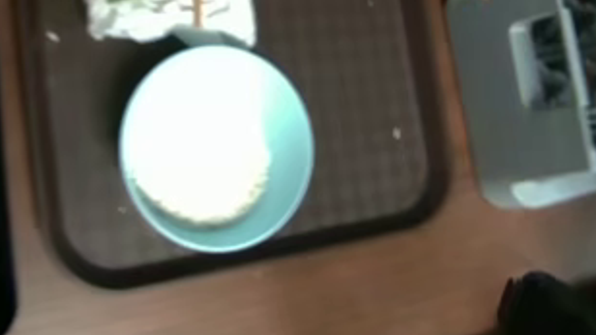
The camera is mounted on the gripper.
The small pale blue bowl near [211, 70]: how wide? -> 11.8 cm
